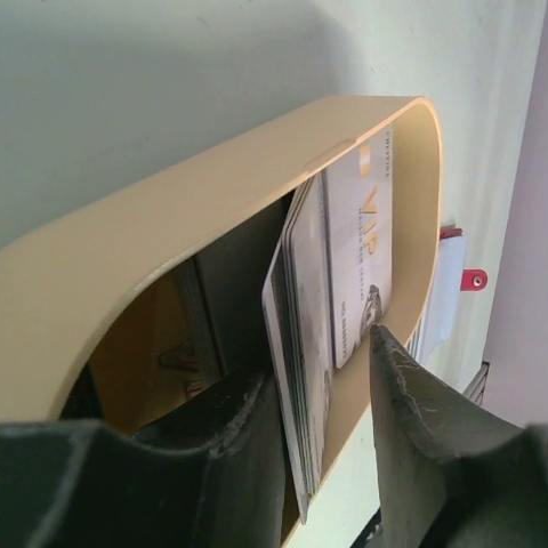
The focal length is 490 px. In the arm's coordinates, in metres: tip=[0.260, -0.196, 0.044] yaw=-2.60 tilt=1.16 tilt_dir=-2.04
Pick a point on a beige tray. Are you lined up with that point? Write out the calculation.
Beige tray: pixel (25, 319)
Spot straight below the gripper: (317, 331)
Offset right in the picture: about -0.080 m
Offset up in the picture: about 0.039 m
Picture right, in the arm's axes = (cos(yaw), sin(yaw)) = (cos(-2.60), sin(-2.60)) = (-0.857, -0.516)
Picture up, in the arm's axes = (-sin(yaw), cos(yaw)) = (0.516, -0.857)
Move = offset right * picture right + offset up * picture up = -0.080 * (-0.857, -0.516) + 0.039 * (0.516, -0.857) = (0.089, 0.008) m
New position = tip + move = (0.260, -0.196) + (0.089, 0.008) = (0.349, -0.188) m
Length of the move = sqrt(0.089^2 + 0.008^2) = 0.089 m
Lined up (within 0.02 m)? 0.089 >= 0.02, so no
